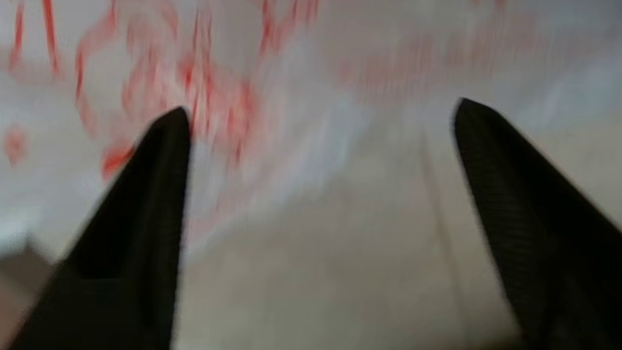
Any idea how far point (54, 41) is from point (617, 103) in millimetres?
I get 338 mm.
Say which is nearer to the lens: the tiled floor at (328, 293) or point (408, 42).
Point (408, 42) is closer.
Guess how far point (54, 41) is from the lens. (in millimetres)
I'd estimate 266 mm.
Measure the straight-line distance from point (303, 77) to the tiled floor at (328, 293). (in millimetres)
224 mm or so.
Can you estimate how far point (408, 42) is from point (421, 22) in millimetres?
Approximately 13 mm.
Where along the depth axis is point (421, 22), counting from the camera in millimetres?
Depth: 273 mm.
